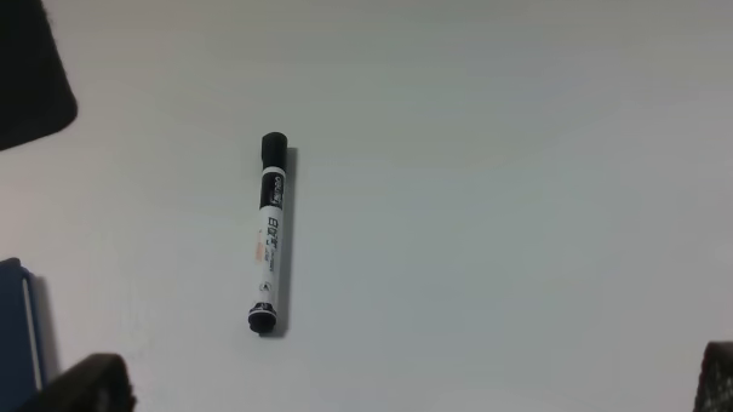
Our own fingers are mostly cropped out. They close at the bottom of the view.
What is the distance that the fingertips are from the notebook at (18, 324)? Approximately 34.1 cm.
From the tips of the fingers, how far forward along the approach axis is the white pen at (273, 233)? Approximately 29.6 cm.
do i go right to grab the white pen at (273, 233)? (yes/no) No.
